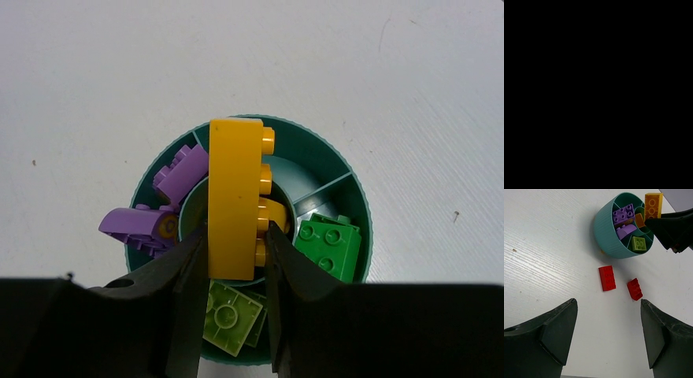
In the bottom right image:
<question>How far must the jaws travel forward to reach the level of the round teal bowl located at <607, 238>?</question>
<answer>22.5 cm.</answer>
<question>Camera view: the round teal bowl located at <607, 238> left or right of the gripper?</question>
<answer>Left.</answer>
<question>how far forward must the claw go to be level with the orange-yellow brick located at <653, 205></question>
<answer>23.9 cm.</answer>
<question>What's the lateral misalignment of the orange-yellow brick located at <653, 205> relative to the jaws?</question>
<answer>Right by 8.3 cm.</answer>
